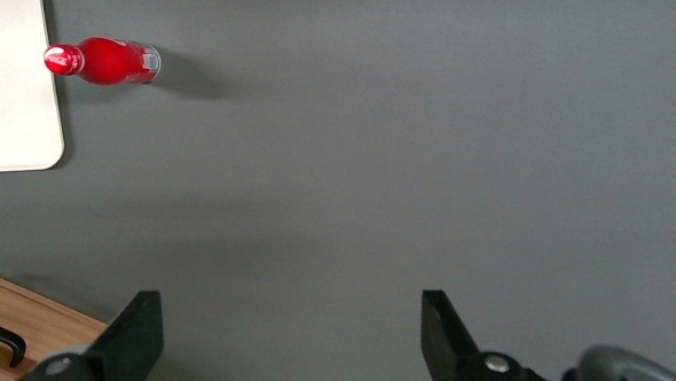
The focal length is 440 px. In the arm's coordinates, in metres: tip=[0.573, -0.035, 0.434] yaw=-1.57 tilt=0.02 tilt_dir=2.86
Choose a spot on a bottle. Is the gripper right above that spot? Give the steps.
Bottle: at (101, 60)
Going straight down, the gripper lands at: (310, 137)
Offset right in the picture ≈ -0.199 m
Offset up in the picture ≈ 0.099 m
Picture right, in the arm's axes = (cos(yaw), sin(yaw)) = (cos(-1.57), sin(-1.57)) = (0.001, -1.000)
Picture up, in the arm's axes = (-sin(yaw), cos(yaw)) = (1.000, 0.001)
Move = offset right · picture right + offset up · picture up = -0.199 · (0.001, -1.000) + 0.099 · (1.000, 0.001) = (0.099, 0.199) m
Target = tip + move = (0.573, -0.035) + (0.099, 0.199) = (0.672, 0.164) m
Distance to move = √(0.099² + 0.199²) = 0.222 m
Lined up (within 0.02 m)? 0.222 ≥ 0.02, so no
